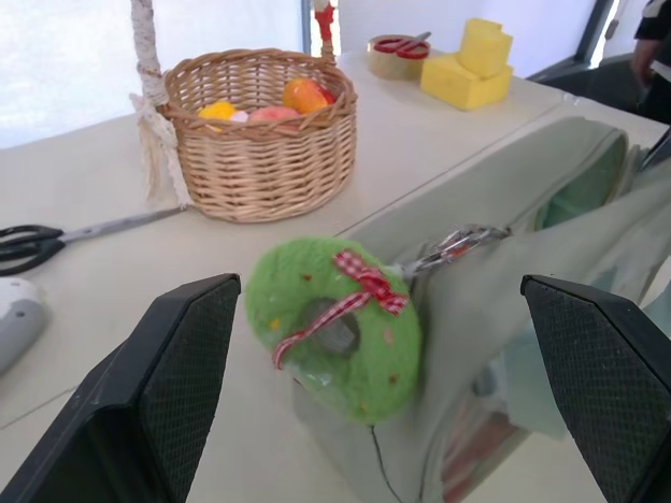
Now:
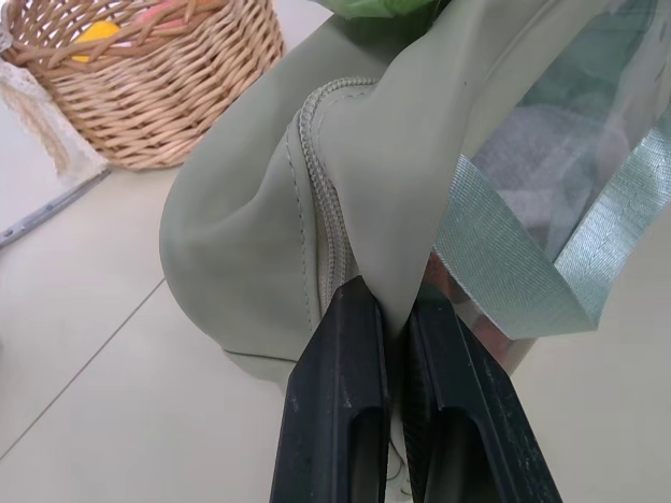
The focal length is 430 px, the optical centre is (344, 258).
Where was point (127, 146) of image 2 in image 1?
[212, 197]
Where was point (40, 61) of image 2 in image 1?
[185, 121]
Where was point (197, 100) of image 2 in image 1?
[282, 182]
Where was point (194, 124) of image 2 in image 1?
[272, 197]
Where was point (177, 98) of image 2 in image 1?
[270, 176]
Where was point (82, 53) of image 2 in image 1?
[218, 126]
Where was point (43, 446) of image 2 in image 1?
hidden
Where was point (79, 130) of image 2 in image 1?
[183, 173]
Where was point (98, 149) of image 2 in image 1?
[189, 192]
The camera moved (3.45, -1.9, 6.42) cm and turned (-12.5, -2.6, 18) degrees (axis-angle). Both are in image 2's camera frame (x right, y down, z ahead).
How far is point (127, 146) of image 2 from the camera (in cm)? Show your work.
Match in image 1: (212, 197)
Lens distortion: small
With the camera's turn undone = (212, 197) rotated by (12.5, 2.6, -18) degrees = (200, 143)
Parallax in x = 200 − 127 = 73 px
Pixels from centre = 200 − 344 = -144 px
Depth = (focal length × move right − pixels from centre × move ahead) ÷ parallax = (430 × 3.45 − (-144) × 6.42) ÷ 73 = (1483.5 − (-924.48)) ÷ 73 = 2407.98 ÷ 73 = 33.0 cm
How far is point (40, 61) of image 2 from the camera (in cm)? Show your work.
Match in image 1: (185, 121)
Lens distortion: small
With the camera's turn undone = (185, 121) rotated by (12.5, 2.6, -18) degrees = (142, 73)
Parallax in x = 142 − 40 = 102 px
Pixels from centre = 142 − 344 = -202 px
Depth = (focal length × move right − pixels from centre × move ahead) ÷ parallax = (430 × 3.45 − (-202) × 6.42) ÷ 102 = (1483.5 − (-1296.84)) ÷ 102 = 2780.34 ÷ 102 = 27.3 cm
